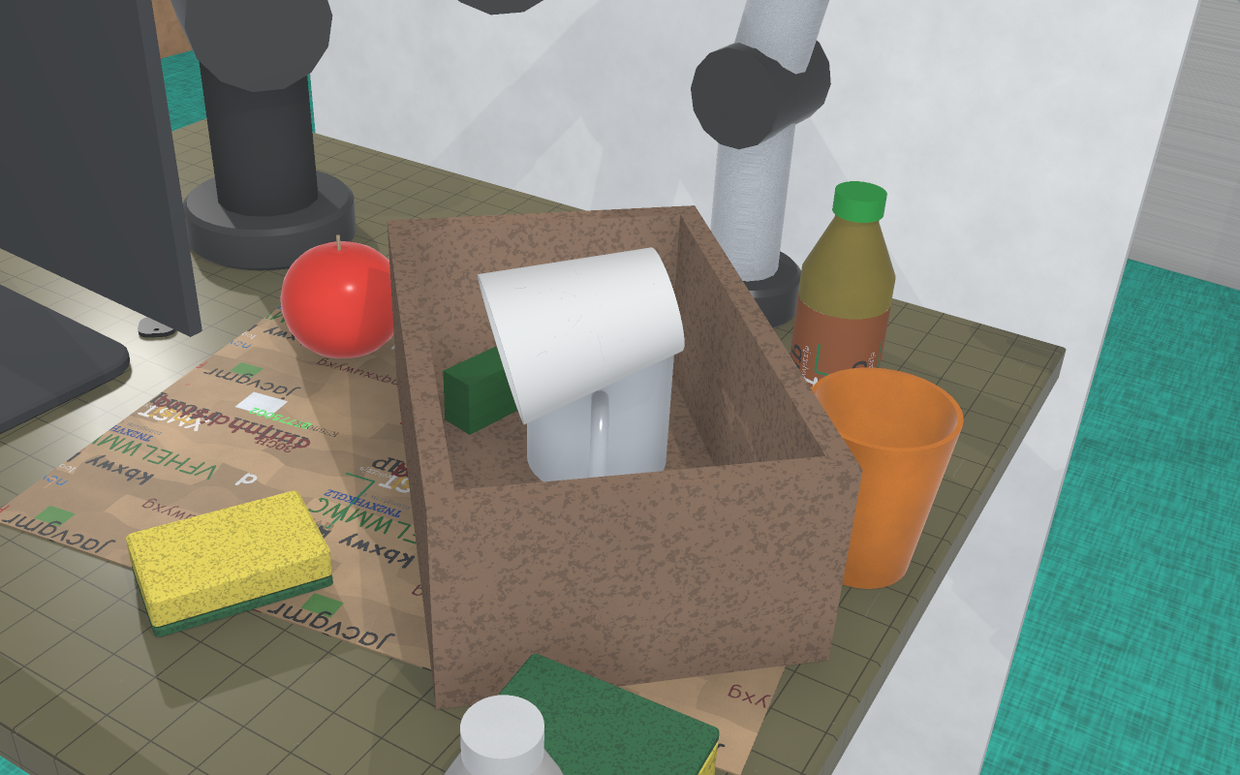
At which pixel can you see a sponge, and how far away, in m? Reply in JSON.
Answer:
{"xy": [228, 562], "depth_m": 0.648}

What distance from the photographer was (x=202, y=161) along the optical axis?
3.812ft

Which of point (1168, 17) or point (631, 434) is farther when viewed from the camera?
point (1168, 17)

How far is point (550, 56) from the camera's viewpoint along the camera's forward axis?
1.21 meters

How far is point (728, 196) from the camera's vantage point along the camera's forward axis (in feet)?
2.94

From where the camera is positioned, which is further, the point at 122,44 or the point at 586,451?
the point at 586,451

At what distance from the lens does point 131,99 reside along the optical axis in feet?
1.93

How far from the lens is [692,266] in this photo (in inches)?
31.23

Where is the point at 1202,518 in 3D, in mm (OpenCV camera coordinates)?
(931, 210, 2002)

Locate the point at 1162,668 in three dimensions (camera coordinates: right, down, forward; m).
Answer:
(0.739, 0.384, 1.709)

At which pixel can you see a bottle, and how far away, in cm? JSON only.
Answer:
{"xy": [845, 288], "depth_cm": 73.0}

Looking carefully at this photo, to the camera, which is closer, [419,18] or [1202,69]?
[419,18]

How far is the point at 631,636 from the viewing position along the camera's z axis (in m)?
0.60

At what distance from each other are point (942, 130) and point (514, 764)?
0.76 metres

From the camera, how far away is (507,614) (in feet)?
1.90

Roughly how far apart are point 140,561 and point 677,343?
30.0 cm

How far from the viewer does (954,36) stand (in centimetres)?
100.2

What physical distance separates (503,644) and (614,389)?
6.89 inches

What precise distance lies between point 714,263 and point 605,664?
0.861 feet
